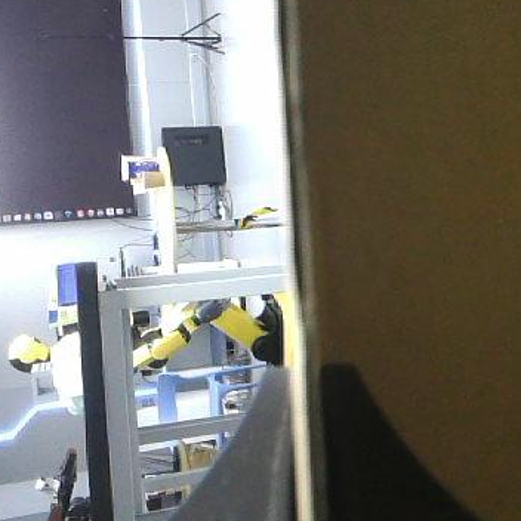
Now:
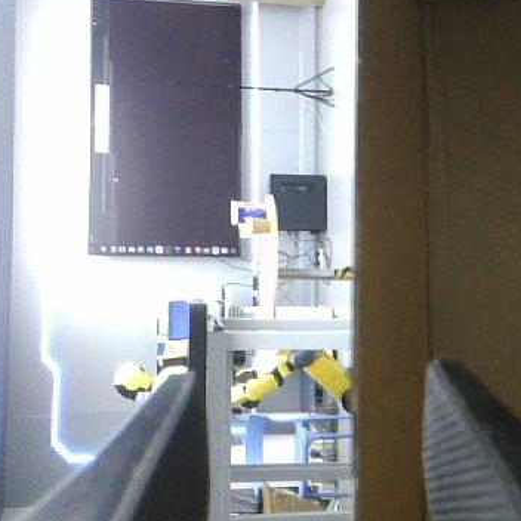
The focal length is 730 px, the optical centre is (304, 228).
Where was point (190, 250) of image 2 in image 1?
[82, 214]
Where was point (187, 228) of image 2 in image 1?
[75, 190]
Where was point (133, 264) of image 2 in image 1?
[21, 233]
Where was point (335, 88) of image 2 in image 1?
[223, 34]
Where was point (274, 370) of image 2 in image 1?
[180, 327]
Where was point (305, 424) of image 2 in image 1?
[218, 377]
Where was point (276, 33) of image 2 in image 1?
out of view
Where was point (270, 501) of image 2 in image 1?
[187, 457]
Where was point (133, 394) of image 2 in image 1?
[29, 367]
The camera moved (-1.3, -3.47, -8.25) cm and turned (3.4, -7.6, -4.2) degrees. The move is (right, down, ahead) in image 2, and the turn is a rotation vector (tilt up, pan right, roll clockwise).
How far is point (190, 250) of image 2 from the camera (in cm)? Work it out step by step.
Same point in image 1: (82, 214)
Lens distortion: small
Corrected for the turn = (82, 214) rotated by (-3.4, 7.6, 4.2) degrees = (184, 245)
Parallax in x = 184 - 190 = -6 px, too small to triangulate
Depth by eye ≈ 503.1 cm
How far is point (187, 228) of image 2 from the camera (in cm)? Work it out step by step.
Same point in image 1: (75, 190)
Lens distortion: small
Corrected for the turn = (75, 190) rotated by (-3.4, 7.6, 4.2) degrees = (180, 221)
Parallax in x = 180 - 187 = -7 px, too small to triangulate
Depth by eye ≈ 504.1 cm
